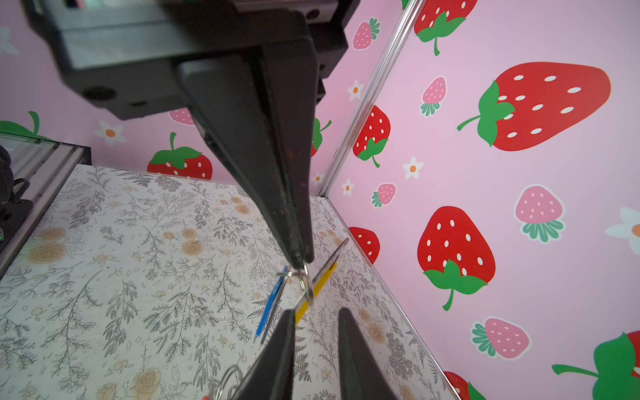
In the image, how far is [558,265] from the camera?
1.278 feet

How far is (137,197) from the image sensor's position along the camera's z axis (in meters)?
0.515

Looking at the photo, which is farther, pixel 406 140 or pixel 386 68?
pixel 386 68

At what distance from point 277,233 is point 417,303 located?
61.7cm

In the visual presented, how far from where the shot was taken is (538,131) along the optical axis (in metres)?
0.431

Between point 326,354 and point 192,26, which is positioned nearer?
point 192,26

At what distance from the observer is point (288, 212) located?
88 millimetres

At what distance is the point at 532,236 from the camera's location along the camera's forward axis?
421mm

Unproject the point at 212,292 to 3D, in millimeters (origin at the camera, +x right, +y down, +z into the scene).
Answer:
(-192, 170, 416)

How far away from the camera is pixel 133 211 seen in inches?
19.02

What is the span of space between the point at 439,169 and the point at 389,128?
21.7 centimetres

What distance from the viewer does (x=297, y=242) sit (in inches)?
3.67

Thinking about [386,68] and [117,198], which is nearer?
[117,198]

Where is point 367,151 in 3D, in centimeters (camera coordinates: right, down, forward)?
(18.0, -14.3, 79.0)

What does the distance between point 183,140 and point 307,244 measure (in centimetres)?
69.1

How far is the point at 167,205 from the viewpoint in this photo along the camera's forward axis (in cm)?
53.5

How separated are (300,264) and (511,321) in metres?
0.545

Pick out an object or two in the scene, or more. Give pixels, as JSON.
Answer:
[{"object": "yellow segment", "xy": [317, 287]}]
